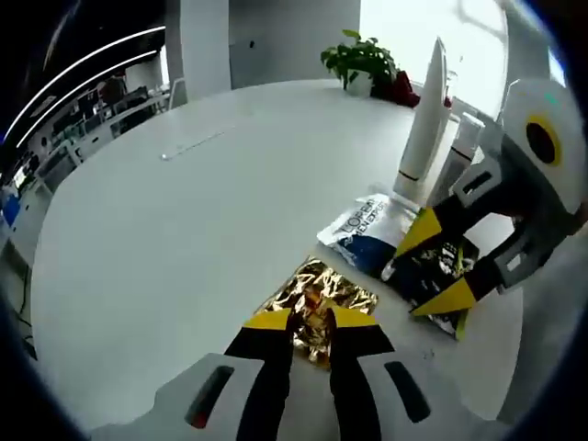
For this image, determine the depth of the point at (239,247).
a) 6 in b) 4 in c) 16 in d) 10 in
a)
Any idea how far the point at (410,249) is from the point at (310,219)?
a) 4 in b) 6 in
a)
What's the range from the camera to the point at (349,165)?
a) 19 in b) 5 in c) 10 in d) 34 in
c)
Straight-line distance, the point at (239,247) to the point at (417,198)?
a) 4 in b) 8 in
b)
